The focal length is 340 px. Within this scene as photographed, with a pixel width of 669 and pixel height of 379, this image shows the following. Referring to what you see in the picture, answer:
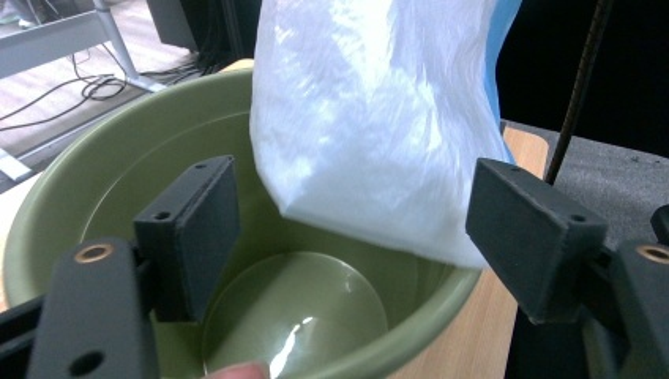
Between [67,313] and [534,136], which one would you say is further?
[534,136]

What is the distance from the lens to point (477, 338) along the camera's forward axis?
302 mm

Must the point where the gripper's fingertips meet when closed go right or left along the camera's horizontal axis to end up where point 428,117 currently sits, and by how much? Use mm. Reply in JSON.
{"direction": "right", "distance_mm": 34}

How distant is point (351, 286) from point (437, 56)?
196 mm

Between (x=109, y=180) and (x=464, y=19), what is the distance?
0.676ft

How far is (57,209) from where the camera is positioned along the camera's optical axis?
162 mm

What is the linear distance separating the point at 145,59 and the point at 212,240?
2.514m

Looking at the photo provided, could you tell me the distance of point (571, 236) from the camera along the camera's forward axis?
0.073 metres

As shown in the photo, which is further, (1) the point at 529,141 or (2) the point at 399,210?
(1) the point at 529,141

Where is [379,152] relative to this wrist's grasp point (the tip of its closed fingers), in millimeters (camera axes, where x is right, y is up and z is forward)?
(14, 11, 34)

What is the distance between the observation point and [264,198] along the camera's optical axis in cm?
28.3

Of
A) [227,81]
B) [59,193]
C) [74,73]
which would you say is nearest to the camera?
[59,193]

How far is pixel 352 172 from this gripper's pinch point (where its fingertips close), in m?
0.037

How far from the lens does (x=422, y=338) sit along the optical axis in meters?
0.113

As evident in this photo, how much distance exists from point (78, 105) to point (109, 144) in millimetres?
2007

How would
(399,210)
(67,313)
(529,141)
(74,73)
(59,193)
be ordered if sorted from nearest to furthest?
1. (67,313)
2. (399,210)
3. (59,193)
4. (529,141)
5. (74,73)

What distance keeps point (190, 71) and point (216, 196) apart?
7.197 ft

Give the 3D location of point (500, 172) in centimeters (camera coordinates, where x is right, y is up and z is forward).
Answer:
(4.7, 0.5, 9.5)

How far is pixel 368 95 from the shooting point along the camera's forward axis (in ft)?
0.467

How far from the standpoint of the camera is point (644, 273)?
0.063 m

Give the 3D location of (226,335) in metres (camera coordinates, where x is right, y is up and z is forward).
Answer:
(-0.083, -0.112, 0.261)

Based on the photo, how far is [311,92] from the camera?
0.487 ft

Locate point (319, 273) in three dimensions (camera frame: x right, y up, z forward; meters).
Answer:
(-0.013, -0.071, 0.290)

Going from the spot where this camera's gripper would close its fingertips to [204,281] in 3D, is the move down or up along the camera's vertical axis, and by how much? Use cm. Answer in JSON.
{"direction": "down", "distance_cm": 2.7}

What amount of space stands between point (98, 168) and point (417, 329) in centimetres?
18.8

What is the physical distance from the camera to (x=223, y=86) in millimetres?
243
